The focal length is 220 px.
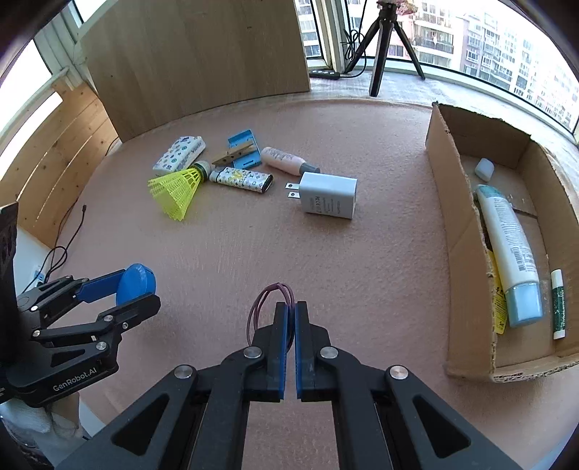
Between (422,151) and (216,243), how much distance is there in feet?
0.84

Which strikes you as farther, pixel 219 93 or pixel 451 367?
pixel 219 93

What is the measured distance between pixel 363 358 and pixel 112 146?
2.689 feet

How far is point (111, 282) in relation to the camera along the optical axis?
151 millimetres

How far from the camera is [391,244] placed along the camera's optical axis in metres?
0.17

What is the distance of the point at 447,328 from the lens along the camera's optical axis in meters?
0.14

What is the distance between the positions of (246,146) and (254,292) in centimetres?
17.6

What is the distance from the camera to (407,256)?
0.550ft

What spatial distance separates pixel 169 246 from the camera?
22.7 cm

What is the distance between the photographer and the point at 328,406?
13.1 cm

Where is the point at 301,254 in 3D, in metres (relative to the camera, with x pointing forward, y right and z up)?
(0.189, 0.009, -0.003)

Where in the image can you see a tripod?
(382, 39)

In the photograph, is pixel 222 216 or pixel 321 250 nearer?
pixel 321 250

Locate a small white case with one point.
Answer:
(484, 169)

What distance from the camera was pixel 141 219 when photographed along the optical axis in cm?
26.4

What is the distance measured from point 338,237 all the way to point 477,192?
0.552 feet

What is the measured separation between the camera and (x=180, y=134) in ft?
1.17

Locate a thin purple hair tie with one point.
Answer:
(266,295)

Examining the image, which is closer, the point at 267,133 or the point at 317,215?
the point at 317,215

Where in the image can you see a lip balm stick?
(558, 303)

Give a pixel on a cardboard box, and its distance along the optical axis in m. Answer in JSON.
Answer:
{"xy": [457, 231], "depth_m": 0.137}

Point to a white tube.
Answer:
[506, 246]

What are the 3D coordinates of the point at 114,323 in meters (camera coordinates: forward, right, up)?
(0.104, -0.112, -0.046)
